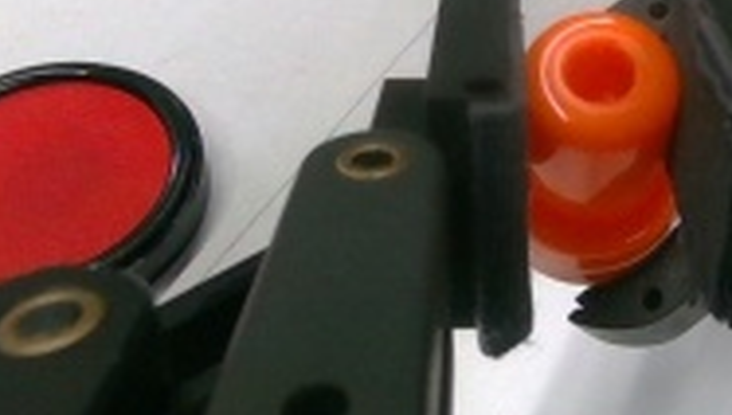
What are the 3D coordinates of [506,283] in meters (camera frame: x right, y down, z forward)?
(0.014, 0.008, 0.084)

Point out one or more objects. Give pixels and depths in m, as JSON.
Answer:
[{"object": "small orange stamp", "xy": [600, 138], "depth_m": 0.094}]

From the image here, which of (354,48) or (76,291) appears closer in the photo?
(76,291)

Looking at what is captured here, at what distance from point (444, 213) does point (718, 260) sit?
31mm

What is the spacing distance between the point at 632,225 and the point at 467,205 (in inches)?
1.16

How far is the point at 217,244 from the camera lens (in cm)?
21.2

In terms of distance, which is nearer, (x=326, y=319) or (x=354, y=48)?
(x=326, y=319)

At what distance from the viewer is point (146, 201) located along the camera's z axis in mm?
205

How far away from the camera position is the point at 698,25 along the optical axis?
0.290 feet

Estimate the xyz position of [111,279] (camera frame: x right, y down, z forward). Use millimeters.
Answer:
(-18, 5, 68)

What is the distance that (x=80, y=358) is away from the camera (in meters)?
0.060

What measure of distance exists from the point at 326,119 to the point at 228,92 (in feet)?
0.093

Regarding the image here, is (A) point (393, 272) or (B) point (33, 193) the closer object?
(A) point (393, 272)

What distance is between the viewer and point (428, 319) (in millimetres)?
60

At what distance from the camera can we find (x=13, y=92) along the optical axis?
0.224 metres

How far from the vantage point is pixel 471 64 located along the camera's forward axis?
84 mm

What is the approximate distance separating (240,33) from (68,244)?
0.266 feet

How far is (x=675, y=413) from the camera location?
181 mm
